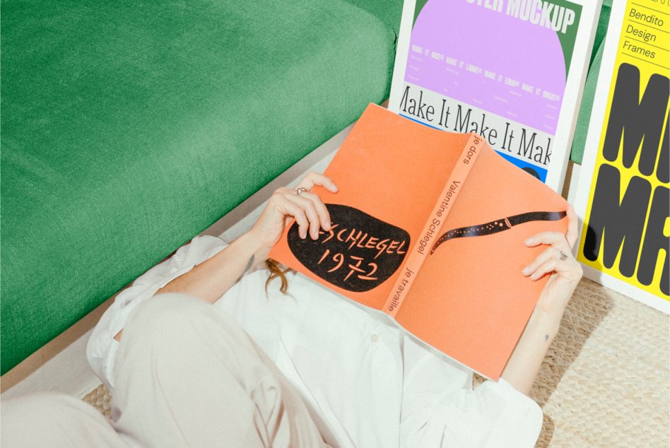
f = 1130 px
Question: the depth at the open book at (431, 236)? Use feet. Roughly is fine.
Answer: Its depth is about 4 feet.

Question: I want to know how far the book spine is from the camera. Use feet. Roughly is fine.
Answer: Roughly 4 feet.

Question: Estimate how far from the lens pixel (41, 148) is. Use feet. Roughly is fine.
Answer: It's roughly 5 feet from the lens.

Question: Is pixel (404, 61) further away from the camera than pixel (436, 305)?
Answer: Yes.

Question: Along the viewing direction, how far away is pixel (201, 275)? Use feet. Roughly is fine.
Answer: 5 feet from the camera.

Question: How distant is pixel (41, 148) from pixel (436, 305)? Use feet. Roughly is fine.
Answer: approx 2 feet

